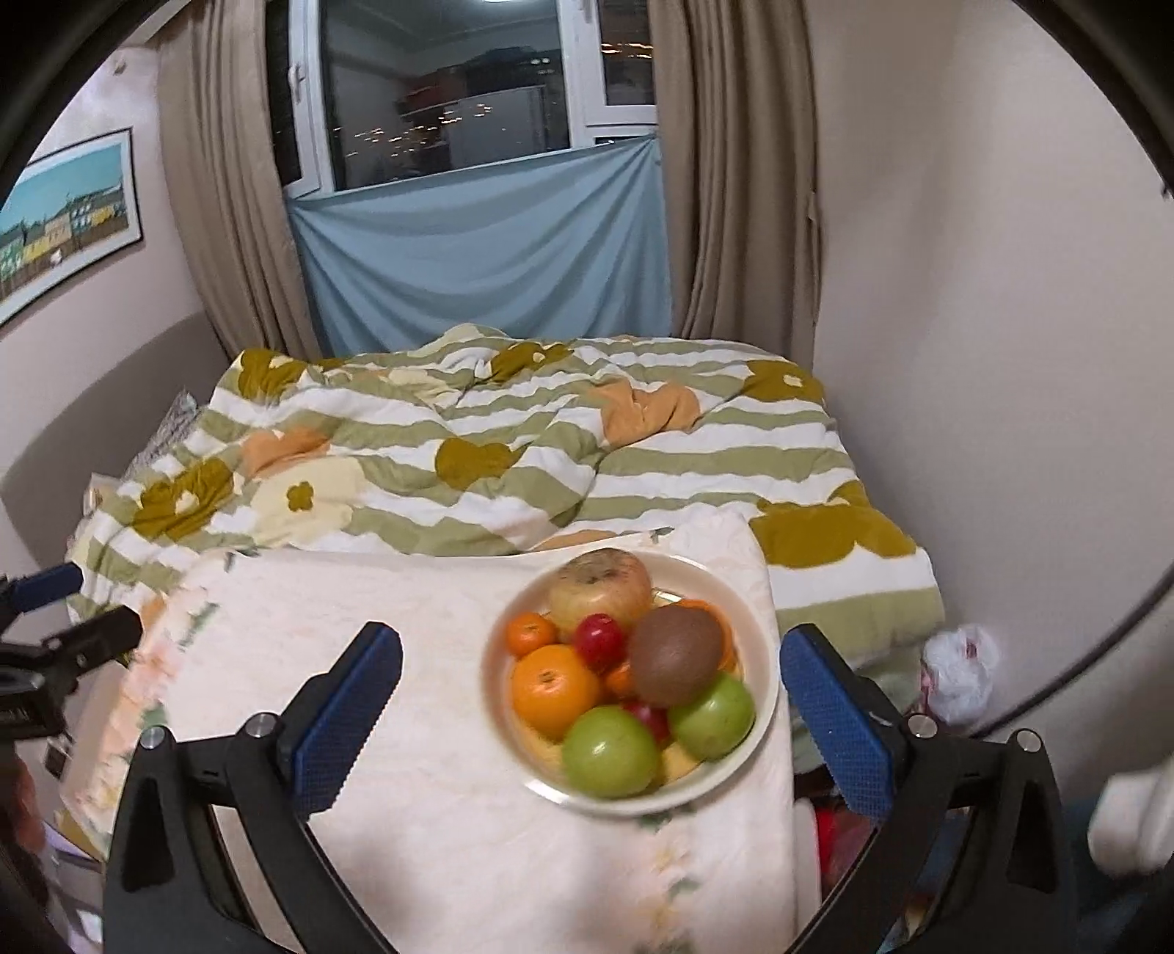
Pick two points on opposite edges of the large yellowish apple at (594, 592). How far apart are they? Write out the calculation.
Physical size ≈ 6.9 cm
Edge pixels: (546, 596), (652, 589)
Size in pixels = √((652 − 546)² + (596 − 589)²) = 106 px
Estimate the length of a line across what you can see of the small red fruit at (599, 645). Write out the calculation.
Physical size ≈ 3.1 cm
Edge pixels: (582, 661), (621, 626)
Size in pixels = √((621 − 582)² + (661 − 626)²) = 52 px
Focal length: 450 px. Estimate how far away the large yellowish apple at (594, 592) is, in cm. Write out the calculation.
Depth = focal length × physical size ÷ size in pixels = 450 × 6.9 ÷ 106 = 29.3 cm
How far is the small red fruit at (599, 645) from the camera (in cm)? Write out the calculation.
Depth = focal length × physical size ÷ size in pixels = 450 × 3.1 ÷ 52 = 26.8 cm
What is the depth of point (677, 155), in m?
0.94
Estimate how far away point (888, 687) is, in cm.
47.9
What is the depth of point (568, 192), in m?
1.17
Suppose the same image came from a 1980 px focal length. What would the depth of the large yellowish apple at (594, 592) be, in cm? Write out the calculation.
Depth = focal length × physical size ÷ size in pixels = 1980 × 6.9 ÷ 106 = 128.9 cm
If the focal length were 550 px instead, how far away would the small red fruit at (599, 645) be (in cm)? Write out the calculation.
Depth = focal length × physical size ÷ size in pixels = 550 × 3.1 ÷ 52 = 32.8 cm
